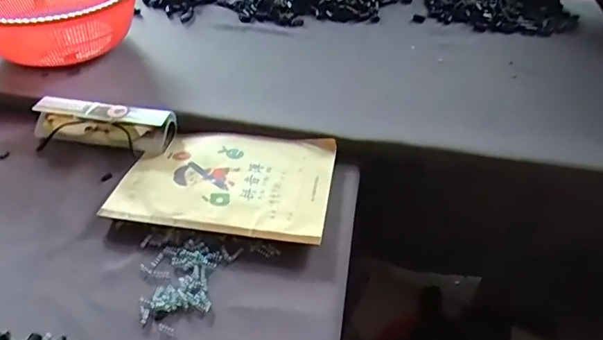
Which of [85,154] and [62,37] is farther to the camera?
[62,37]

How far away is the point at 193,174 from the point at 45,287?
0.549ft

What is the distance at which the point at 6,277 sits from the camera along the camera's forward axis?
0.410m

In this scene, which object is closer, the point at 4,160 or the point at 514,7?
the point at 4,160

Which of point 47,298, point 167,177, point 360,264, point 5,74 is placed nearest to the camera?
point 47,298

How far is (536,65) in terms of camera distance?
0.693 meters

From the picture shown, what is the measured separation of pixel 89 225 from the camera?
45.7 cm

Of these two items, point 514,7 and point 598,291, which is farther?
point 514,7

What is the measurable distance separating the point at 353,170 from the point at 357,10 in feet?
1.193

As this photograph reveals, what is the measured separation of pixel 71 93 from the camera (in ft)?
2.036

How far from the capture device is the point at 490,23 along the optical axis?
2.507 feet

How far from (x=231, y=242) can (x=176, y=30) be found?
43.7 cm

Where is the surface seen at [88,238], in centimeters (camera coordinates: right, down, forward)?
(-19.7, 6.3, 44.6)

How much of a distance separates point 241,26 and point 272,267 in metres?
0.442

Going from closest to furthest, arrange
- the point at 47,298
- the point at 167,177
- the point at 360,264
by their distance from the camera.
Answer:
the point at 47,298, the point at 167,177, the point at 360,264

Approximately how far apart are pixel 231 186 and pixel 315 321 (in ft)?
0.545

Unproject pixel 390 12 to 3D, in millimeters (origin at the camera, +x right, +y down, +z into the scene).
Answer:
(143, -252, 776)

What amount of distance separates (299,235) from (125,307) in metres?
0.158

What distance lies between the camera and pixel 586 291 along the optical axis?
26.08 inches

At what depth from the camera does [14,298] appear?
15.66 inches

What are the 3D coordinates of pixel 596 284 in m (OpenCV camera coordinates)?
(0.392, 0.153, 0.644)

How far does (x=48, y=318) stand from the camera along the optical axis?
386 millimetres

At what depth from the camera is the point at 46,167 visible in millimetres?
522
